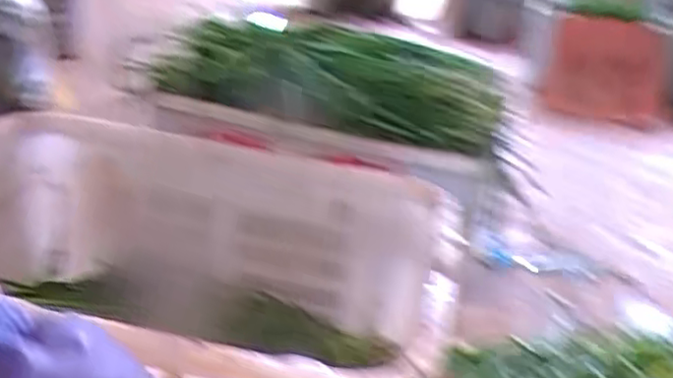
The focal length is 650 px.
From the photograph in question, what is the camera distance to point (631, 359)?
1.005m

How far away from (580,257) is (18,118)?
3.888 ft

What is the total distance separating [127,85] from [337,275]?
0.480 meters

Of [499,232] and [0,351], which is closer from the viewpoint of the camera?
[0,351]

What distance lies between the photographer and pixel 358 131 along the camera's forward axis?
99.3 centimetres

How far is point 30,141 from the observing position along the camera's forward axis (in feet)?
3.170

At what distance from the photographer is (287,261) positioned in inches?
39.40

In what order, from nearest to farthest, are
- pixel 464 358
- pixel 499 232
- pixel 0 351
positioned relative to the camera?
1. pixel 0 351
2. pixel 464 358
3. pixel 499 232

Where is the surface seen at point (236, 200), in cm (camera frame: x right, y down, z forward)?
(-15.2, 1.7, 99.1)

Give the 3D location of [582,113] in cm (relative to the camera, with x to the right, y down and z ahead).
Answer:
(94.3, -28.8, 249.5)

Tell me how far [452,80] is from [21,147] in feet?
2.208

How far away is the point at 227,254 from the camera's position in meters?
1.031

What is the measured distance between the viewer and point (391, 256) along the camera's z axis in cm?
93.9

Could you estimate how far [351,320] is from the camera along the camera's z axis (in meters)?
0.979

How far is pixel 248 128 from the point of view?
1.033 meters

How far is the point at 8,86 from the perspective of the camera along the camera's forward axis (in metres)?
1.195

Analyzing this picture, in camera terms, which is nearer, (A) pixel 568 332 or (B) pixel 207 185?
(B) pixel 207 185

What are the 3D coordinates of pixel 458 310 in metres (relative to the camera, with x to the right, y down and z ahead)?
(0.227, 0.226, 1.211)

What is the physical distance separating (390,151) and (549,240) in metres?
0.658

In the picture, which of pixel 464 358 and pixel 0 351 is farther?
pixel 464 358

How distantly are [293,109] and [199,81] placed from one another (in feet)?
0.545

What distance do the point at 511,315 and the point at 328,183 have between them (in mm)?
611

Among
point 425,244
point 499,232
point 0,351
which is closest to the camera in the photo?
point 0,351
